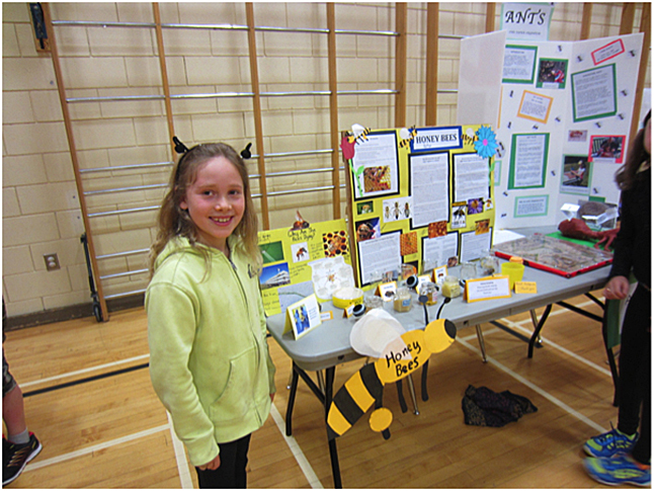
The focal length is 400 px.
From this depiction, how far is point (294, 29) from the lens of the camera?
9.78 ft

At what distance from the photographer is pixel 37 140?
2.72 metres

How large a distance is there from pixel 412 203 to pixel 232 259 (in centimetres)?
84

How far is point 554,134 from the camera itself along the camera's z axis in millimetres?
2344

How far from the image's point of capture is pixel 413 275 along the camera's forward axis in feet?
5.16

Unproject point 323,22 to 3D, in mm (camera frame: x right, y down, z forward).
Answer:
(-28, -1777, 3178)

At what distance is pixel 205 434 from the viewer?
958mm

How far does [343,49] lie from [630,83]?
203 cm

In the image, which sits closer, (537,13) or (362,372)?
(362,372)

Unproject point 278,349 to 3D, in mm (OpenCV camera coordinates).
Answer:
(-303, 658, 2514)

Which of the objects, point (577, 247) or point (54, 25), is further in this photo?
point (54, 25)

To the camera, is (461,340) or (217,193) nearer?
(217,193)

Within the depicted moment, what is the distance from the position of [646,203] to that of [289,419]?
5.30 ft

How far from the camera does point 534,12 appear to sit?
2145 mm

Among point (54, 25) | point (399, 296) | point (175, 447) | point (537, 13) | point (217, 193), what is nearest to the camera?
point (217, 193)

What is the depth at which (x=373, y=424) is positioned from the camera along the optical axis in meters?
1.14

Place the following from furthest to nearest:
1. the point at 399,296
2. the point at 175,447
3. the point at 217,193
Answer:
1. the point at 175,447
2. the point at 399,296
3. the point at 217,193

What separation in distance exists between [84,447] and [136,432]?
0.21m

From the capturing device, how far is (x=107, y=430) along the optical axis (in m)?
1.86

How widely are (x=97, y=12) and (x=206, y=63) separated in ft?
2.36

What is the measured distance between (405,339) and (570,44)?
6.85ft

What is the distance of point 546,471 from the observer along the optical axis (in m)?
1.53

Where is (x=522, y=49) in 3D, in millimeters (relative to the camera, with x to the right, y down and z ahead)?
(1050, -1053, 2135)
